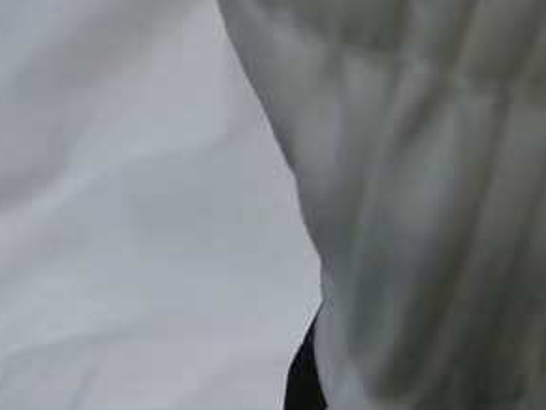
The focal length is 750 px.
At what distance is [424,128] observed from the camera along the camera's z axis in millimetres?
76

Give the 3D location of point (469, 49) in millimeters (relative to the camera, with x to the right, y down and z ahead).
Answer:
(20, -16, 72)

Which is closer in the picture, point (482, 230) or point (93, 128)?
point (482, 230)

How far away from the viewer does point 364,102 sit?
0.077 meters

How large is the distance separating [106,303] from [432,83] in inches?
5.83

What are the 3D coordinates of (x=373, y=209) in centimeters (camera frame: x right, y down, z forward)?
(1.1, 0.0, 7.8)

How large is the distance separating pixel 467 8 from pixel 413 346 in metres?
0.035

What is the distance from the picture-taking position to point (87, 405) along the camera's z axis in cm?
19.1

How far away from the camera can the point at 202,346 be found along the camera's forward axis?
7.58 inches

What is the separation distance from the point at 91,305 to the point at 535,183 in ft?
0.498

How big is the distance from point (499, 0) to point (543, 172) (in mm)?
19

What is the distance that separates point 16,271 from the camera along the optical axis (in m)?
0.214

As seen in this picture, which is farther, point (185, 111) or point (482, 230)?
point (185, 111)

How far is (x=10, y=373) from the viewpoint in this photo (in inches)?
7.84

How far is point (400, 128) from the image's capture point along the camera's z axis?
0.250 feet

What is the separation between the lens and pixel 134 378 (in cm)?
19.2

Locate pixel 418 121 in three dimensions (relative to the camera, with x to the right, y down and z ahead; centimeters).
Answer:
(1.5, -0.9, 7.5)

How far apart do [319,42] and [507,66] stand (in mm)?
19

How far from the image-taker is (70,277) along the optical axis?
21.1cm

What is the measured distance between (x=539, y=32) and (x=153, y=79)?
0.576 ft
